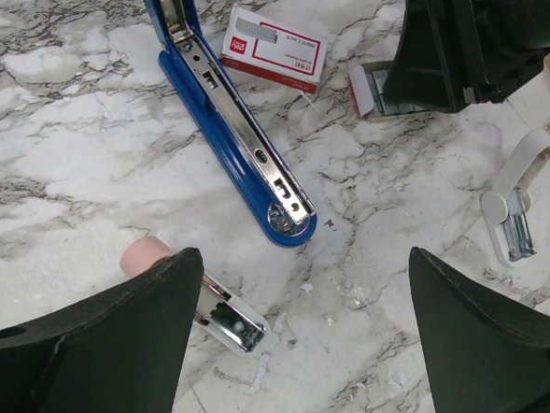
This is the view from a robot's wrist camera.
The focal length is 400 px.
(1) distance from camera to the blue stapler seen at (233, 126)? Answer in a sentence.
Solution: The depth of the blue stapler seen at (233, 126) is 25.0 centimeters.
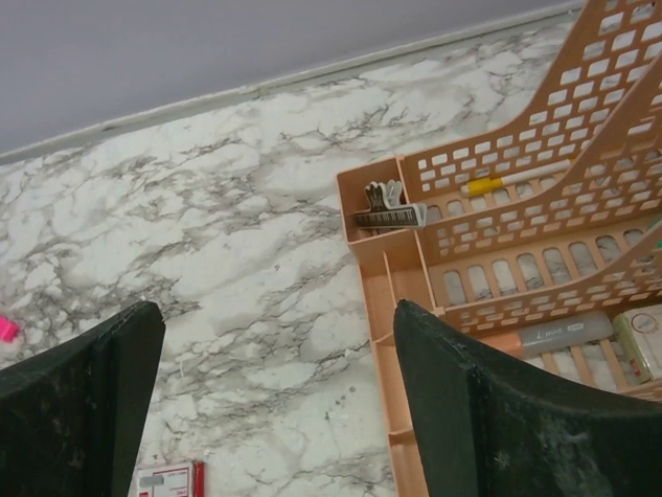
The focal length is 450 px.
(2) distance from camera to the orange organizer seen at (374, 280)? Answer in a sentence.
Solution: The depth of the orange organizer seen at (374, 280) is 47.5 centimeters.
